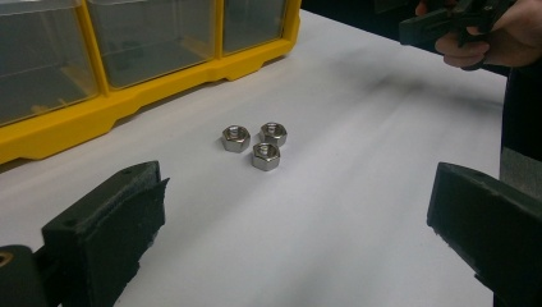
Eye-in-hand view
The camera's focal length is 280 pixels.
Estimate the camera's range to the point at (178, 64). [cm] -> Approximately 26.0 cm.
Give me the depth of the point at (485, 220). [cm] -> Approximately 7.2 cm.
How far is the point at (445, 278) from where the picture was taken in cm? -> Approximately 17.5 cm.
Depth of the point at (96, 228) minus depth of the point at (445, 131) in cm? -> Approximately -24.9 cm.
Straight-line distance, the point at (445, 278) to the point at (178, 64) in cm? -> Approximately 27.0 cm.
